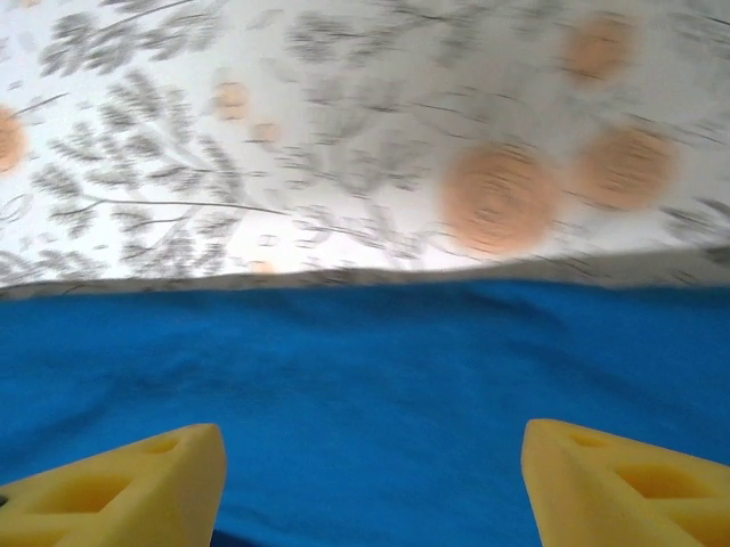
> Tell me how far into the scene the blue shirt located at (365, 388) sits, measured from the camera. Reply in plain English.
The distance between the lens and the blue shirt located at (365, 388) is 0.174 metres.
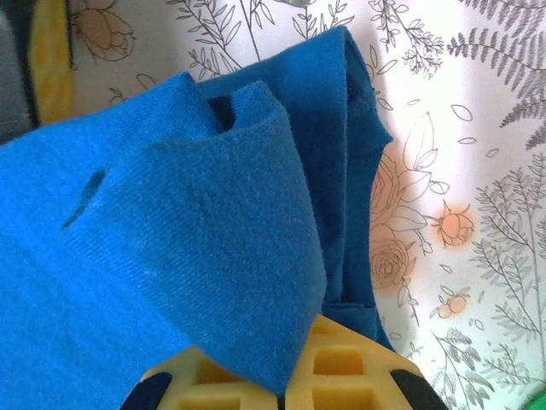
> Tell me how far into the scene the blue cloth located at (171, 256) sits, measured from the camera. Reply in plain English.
The distance between the lens and the blue cloth located at (171, 256) is 0.051 metres.
